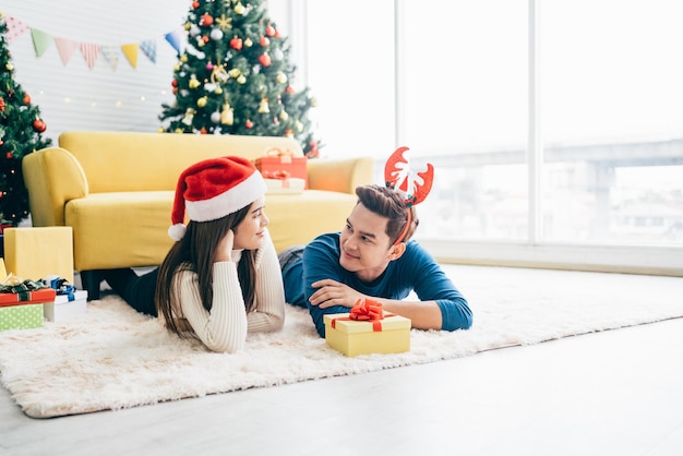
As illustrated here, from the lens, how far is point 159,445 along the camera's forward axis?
1039 millimetres

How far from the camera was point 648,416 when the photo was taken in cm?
117

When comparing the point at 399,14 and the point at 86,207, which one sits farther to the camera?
the point at 399,14

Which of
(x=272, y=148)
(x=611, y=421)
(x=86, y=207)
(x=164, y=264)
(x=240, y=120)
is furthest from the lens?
(x=240, y=120)

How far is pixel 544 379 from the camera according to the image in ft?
4.66

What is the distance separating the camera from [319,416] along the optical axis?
1176 mm

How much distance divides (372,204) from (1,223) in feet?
7.04

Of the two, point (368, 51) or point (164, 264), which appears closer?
point (164, 264)

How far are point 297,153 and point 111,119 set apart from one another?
145 centimetres

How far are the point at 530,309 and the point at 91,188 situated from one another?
2.29 m

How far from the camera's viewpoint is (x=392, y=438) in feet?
3.48

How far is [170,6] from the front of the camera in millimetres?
4660

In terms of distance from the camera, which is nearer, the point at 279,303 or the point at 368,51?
the point at 279,303

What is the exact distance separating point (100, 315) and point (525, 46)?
10.5 ft

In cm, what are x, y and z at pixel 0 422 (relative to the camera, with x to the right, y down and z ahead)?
(-64, 37, 116)

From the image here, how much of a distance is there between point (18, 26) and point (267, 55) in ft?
5.22

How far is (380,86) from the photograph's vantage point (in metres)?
5.00

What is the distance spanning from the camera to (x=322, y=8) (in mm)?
5398

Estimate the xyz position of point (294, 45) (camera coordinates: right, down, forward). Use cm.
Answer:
(-42, -163, 550)

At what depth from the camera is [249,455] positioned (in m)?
0.99

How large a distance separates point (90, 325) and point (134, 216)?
746mm

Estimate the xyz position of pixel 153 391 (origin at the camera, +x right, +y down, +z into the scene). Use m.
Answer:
(-0.40, 0.34, 1.30)

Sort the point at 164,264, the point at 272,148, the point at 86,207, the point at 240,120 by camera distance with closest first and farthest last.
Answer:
the point at 164,264, the point at 86,207, the point at 272,148, the point at 240,120
